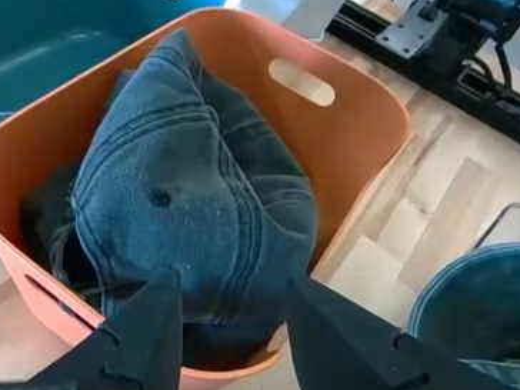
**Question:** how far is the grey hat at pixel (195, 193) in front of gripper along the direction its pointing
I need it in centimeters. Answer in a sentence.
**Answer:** Counting only the direction the gripper points, the grey hat at pixel (195, 193) is ahead of the jaw tips by 10.6 centimetres.

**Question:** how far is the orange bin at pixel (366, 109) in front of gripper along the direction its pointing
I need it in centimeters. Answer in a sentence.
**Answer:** Counting only the direction the gripper points, the orange bin at pixel (366, 109) is ahead of the jaw tips by 28.0 centimetres.

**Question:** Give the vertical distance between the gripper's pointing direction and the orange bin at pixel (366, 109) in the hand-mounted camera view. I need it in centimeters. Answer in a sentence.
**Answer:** The TCP, moving up or down in the tool frame to center on the orange bin at pixel (366, 109), needs to go 0.7 centimetres up.

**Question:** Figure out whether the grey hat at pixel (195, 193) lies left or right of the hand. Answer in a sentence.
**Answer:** Measured against the claw, the grey hat at pixel (195, 193) lies left.

